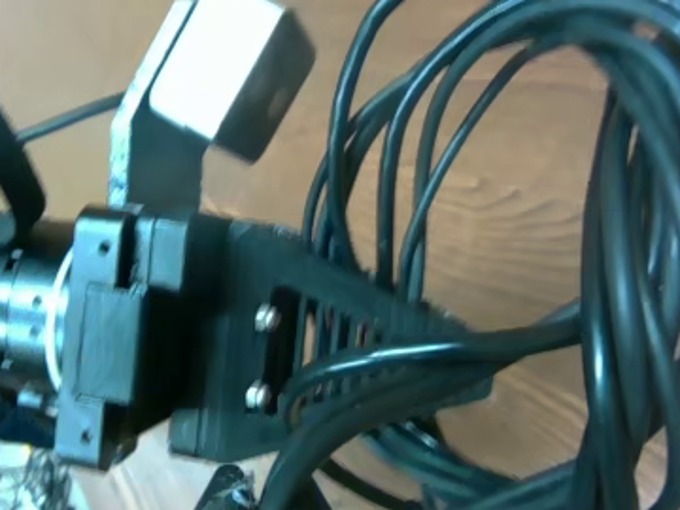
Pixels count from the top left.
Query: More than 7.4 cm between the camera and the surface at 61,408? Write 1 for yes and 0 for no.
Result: 1
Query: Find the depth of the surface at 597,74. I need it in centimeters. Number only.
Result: 48.2
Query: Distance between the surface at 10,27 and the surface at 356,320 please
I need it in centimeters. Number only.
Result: 72.2
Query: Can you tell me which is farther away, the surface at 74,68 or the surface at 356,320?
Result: surface at 74,68
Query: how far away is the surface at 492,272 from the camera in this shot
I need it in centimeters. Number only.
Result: 48.3
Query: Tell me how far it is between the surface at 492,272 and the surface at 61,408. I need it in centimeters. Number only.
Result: 38.8
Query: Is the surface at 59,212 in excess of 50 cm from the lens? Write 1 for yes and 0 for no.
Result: 1
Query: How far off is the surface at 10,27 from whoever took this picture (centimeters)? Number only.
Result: 69.8
